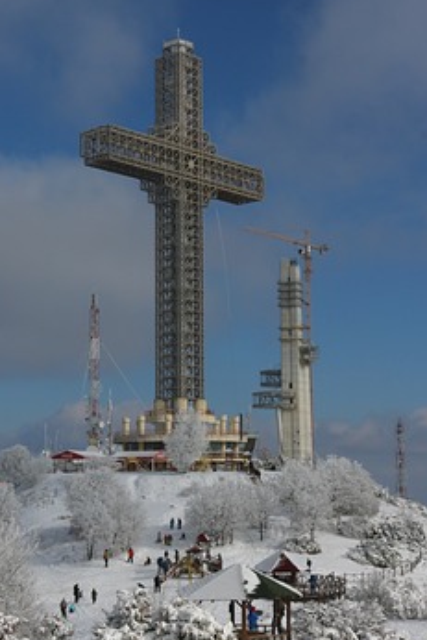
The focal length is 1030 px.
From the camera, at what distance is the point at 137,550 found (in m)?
59.0

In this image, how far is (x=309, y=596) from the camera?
34.3 metres

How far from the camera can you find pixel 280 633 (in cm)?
2732

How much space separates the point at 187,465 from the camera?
262 ft

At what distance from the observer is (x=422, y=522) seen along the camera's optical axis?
68227mm

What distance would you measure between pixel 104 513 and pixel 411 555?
17450 millimetres

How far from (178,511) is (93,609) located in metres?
26.1

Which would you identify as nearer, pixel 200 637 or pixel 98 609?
pixel 200 637

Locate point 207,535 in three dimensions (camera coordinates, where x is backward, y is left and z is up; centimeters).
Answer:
(-6019, 33, -1262)

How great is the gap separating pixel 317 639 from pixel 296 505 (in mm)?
36546

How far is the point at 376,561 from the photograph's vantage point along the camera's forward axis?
185 feet

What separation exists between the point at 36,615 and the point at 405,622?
1528 cm

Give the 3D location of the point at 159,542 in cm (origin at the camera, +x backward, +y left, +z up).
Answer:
(-6007, 313, -1303)

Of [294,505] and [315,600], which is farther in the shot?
[294,505]

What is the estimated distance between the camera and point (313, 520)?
62.3m

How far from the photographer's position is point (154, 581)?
150ft

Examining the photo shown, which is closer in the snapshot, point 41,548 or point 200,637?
point 200,637

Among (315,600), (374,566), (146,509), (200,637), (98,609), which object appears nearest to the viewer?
(200,637)

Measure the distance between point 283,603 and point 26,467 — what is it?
2118 inches

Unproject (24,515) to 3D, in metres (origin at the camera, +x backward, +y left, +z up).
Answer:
(-67.63, 12.39, -12.88)

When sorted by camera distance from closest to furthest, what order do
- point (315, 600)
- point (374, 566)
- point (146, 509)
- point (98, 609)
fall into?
point (315, 600) → point (98, 609) → point (374, 566) → point (146, 509)

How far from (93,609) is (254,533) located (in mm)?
22263

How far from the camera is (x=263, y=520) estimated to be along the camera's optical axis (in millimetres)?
62629
